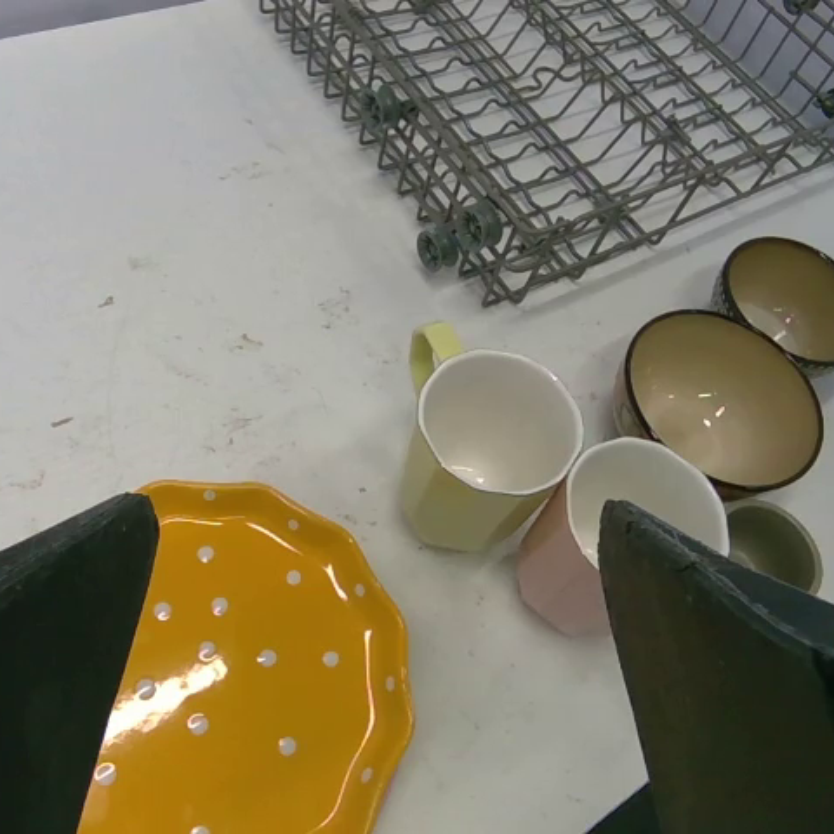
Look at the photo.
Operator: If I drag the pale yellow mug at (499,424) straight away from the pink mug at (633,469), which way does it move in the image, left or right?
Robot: left
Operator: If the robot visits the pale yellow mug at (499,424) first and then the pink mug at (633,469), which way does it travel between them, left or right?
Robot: right
